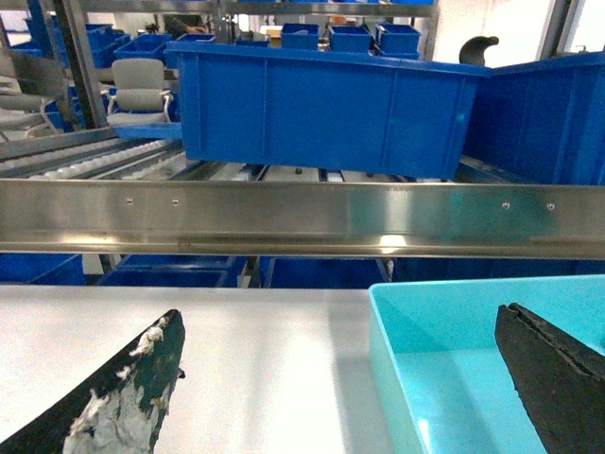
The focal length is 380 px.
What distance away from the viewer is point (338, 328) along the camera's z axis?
0.488 metres

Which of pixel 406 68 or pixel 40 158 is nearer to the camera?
pixel 406 68

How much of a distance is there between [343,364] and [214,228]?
230 millimetres

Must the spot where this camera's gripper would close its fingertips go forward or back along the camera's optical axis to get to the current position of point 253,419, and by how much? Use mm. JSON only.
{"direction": "forward", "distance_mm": 276}

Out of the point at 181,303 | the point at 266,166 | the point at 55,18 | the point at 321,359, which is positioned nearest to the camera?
the point at 321,359

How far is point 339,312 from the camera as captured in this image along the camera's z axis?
51.5 centimetres

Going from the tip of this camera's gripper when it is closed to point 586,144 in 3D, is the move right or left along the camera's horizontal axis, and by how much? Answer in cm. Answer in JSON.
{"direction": "right", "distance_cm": 32.6}

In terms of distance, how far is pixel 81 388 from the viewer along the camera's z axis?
71 millimetres

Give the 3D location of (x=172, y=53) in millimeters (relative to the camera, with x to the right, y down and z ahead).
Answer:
(-196, -262, 550)

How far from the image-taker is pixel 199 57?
0.551 metres

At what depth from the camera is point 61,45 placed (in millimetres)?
1076

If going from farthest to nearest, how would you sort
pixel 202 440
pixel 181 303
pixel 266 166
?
pixel 266 166 → pixel 181 303 → pixel 202 440

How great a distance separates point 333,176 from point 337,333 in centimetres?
26.3

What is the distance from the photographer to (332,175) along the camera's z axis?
630 millimetres

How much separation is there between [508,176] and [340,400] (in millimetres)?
452

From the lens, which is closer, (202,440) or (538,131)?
(202,440)

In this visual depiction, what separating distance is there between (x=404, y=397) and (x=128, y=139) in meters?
1.031

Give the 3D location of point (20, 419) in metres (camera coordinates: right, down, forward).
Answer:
(-0.282, 0.181, 0.376)

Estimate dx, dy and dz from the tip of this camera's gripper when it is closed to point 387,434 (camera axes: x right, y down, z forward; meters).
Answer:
(0.066, 0.167, 0.260)

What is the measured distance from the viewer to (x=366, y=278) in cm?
117.0

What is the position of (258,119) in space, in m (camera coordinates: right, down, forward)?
(-0.077, -0.177, 0.588)

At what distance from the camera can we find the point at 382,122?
1.922 ft

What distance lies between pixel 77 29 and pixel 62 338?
933 mm

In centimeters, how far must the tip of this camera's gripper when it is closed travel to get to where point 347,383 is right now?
34.3

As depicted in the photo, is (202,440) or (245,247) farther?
(245,247)

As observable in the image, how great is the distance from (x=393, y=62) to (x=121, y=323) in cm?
51.4

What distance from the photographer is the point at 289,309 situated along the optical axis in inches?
20.61
